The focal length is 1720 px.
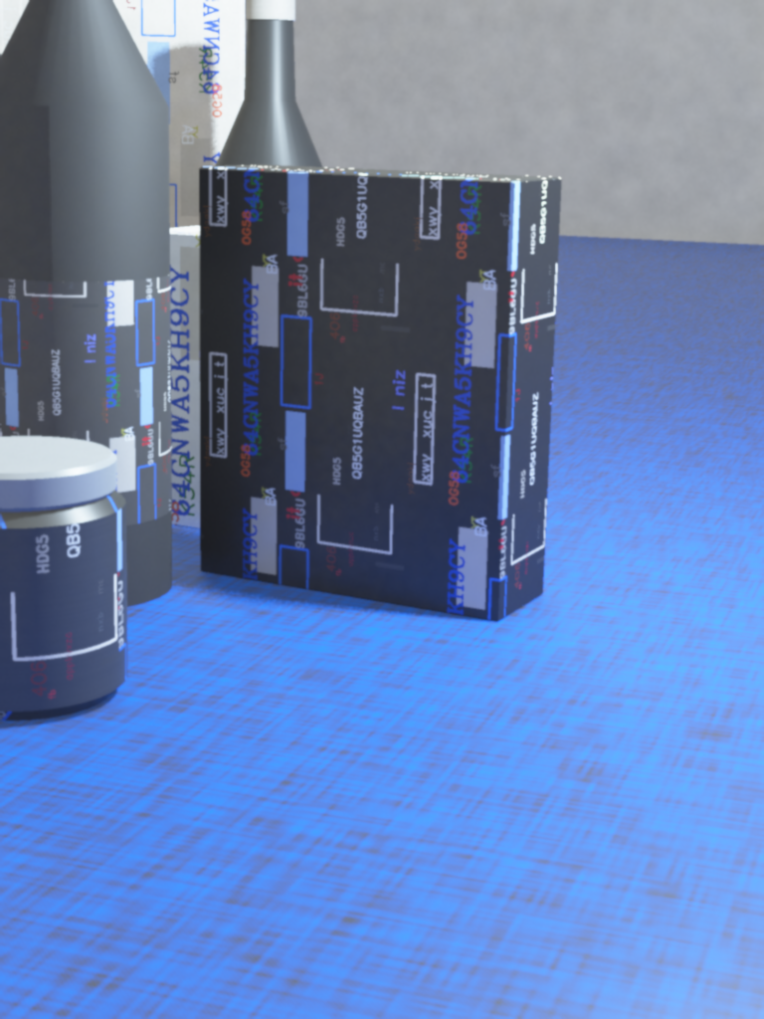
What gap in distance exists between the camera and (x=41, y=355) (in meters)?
0.78

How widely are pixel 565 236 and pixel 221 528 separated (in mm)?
2441

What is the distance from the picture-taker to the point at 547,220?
79.9 cm

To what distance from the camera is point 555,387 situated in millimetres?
1486

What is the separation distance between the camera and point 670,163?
3.15 meters

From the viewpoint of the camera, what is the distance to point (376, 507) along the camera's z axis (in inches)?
32.53

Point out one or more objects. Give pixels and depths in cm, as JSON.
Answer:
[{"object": "box", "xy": [378, 382], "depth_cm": 81.3}]

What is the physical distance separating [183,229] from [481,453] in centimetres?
26.4

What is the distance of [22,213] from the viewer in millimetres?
771

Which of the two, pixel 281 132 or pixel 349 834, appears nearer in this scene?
pixel 349 834

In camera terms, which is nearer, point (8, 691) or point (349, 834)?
point (349, 834)

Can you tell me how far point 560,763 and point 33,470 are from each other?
0.23 metres

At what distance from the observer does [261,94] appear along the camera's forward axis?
103.7 cm

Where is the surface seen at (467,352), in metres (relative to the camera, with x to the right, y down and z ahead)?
(0.039, -0.072, 0.788)

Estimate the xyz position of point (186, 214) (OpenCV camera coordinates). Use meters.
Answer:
(-0.130, -0.197, 1.145)

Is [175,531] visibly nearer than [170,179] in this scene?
Yes

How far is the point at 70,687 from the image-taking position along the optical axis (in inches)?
26.22

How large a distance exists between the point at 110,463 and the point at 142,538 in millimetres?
148
